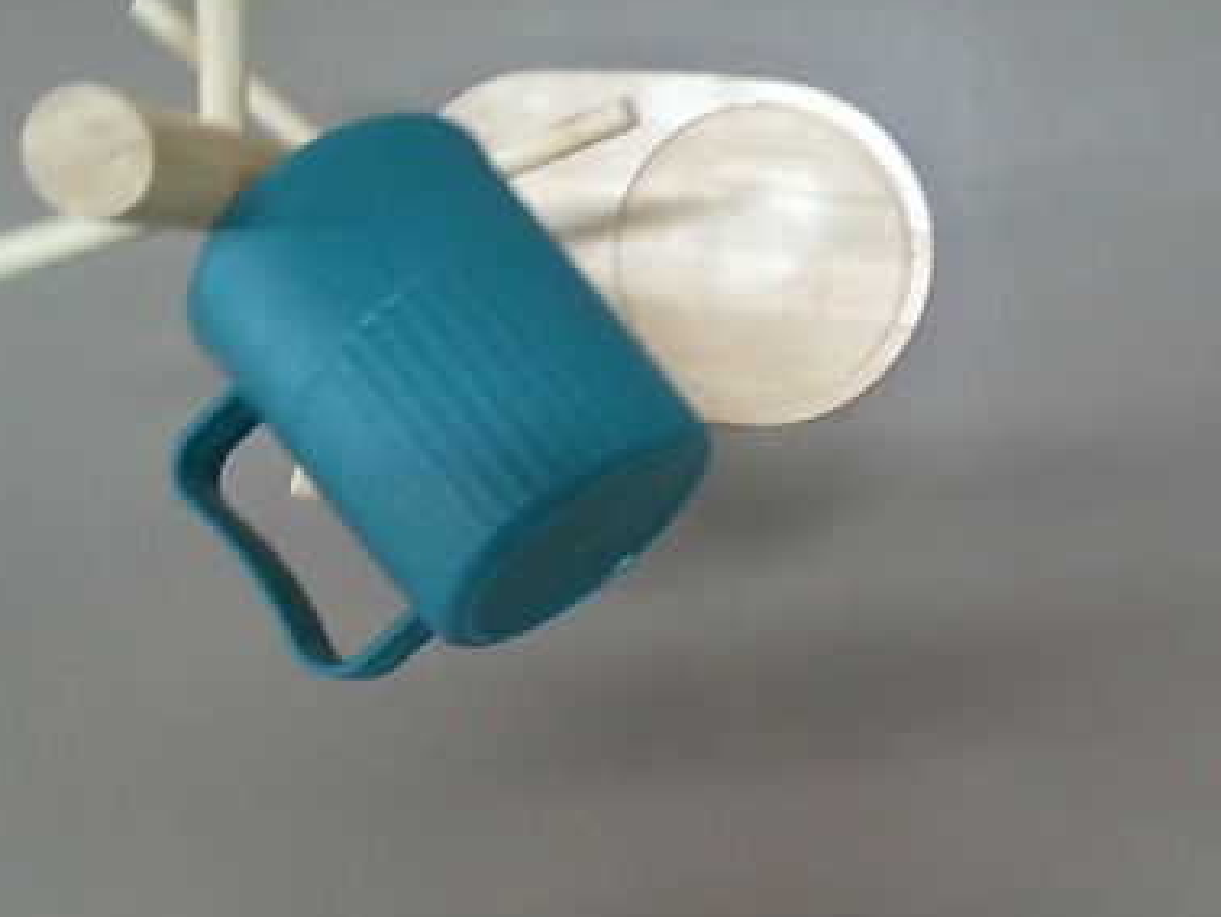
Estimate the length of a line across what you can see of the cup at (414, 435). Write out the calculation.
Physical span ≈ 11.4 cm
Endpoints: (229, 209), (558, 612)
Span in pixels = √((558 − 229)² + (612 − 209)²) = 520 px
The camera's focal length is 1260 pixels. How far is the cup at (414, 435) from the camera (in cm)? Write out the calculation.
Depth = focal length × physical span / span in pixels = 1260 × 11.4 / 520 = 27.6 cm
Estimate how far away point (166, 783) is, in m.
0.561
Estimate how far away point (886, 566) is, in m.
0.533
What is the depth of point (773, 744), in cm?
55.0
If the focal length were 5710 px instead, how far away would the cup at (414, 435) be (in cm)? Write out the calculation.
Depth = focal length × physical span / span in pixels = 5710 × 11.4 / 520 = 125.2 cm
